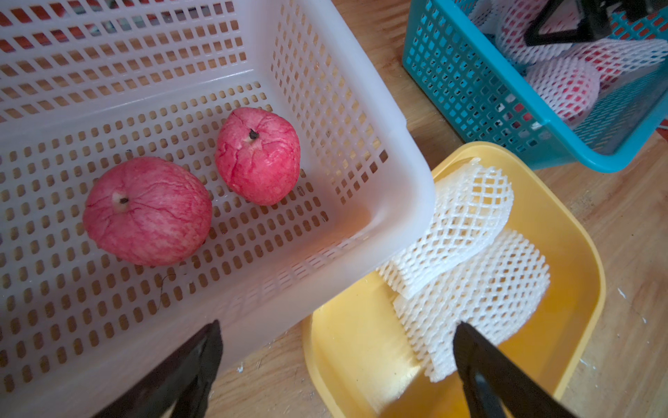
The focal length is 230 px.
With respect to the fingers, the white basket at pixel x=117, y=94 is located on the left.
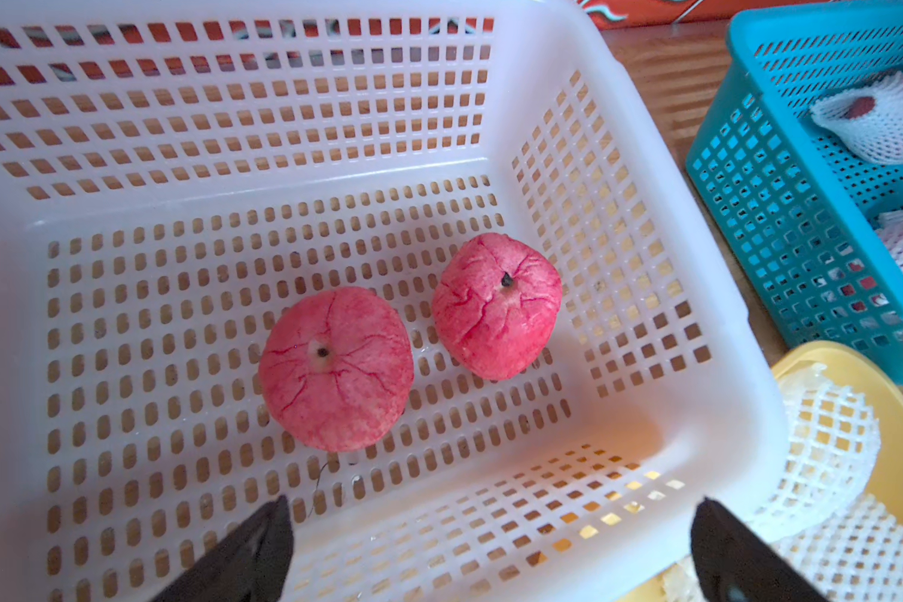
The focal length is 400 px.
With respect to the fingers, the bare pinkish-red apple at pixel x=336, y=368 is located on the left.
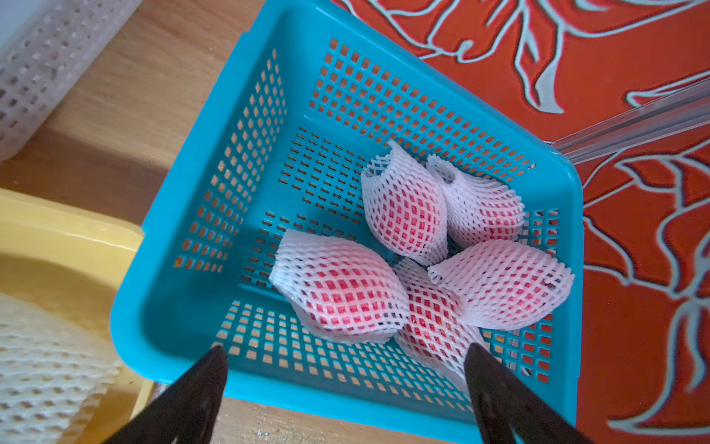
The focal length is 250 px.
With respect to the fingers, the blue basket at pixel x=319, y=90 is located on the left.
